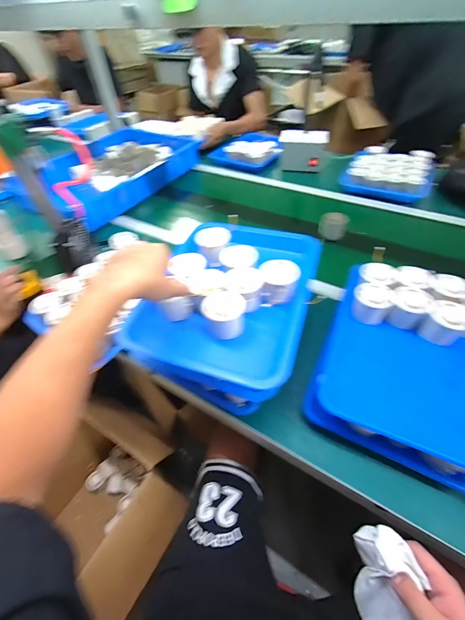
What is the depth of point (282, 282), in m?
0.430
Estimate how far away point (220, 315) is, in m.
0.400
